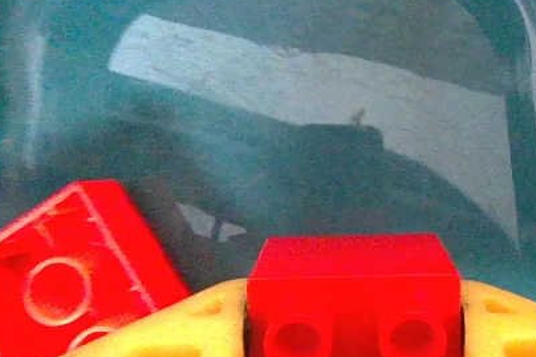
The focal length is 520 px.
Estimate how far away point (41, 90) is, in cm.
12.3
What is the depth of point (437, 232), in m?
0.126
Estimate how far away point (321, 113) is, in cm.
12.8
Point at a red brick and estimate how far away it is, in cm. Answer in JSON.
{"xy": [353, 317], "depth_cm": 7.2}
